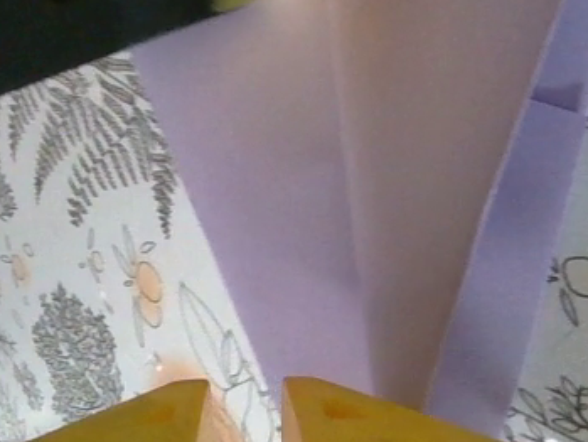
Judge whether pixel 91,176 lies more than 7 centimetres away from the camera. (yes/no) Yes
the depth at pixel 256,400? 14.6 centimetres from the camera.
Pixel 172,302 and pixel 263,267: distance? About 3.7 centimetres apart.
Checking: how far is pixel 39,181 from pixel 285,370? I'd say 10.4 centimetres.
What distance separates pixel 56,334 from the camera? 21.3 centimetres.
